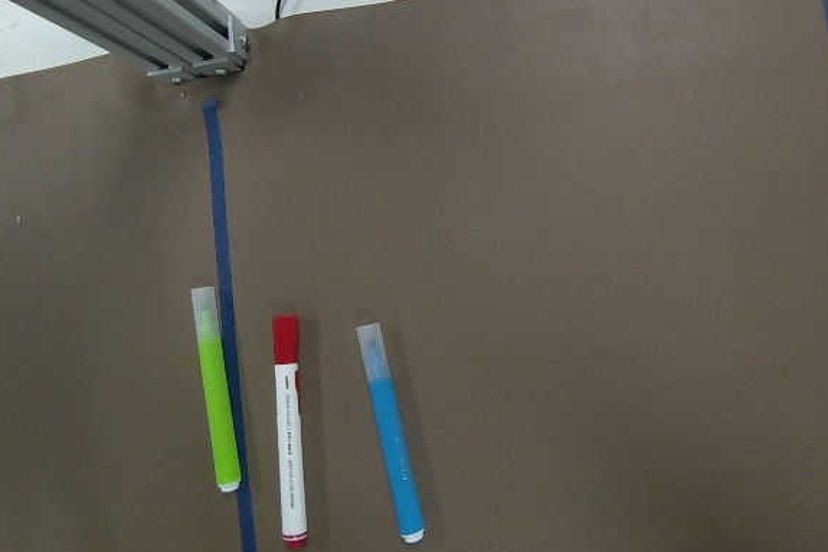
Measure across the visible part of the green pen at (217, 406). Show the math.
True size ~ 13.1 cm
Edges: (201, 289), (230, 490)
Size in pixels = sqrt((230 - 201)**2 + (490 - 289)**2) = 203 px
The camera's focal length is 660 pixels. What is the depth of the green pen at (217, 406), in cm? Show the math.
Distance from the camera = focal length * true size / size in pixels = 660 * 13.1 / 203 = 42.6 cm
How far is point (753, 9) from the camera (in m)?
0.402
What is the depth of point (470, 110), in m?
0.431
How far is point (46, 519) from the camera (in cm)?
46.2
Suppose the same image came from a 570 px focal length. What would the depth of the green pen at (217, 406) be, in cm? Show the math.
Distance from the camera = focal length * true size / size in pixels = 570 * 13.1 / 203 = 36.8 cm
